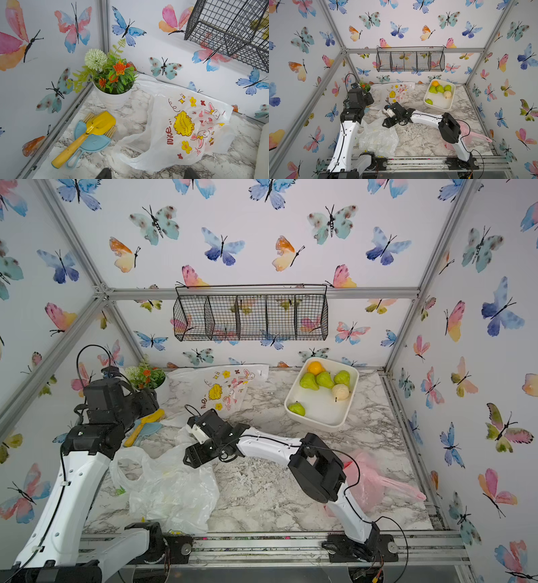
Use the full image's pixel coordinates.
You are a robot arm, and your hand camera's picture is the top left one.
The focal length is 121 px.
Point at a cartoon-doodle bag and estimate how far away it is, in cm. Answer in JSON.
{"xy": [182, 128], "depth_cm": 39.4}
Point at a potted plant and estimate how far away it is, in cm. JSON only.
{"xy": [113, 98], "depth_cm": 36.7}
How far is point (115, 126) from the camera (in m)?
0.413
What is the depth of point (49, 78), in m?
0.355
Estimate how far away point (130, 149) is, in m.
0.393
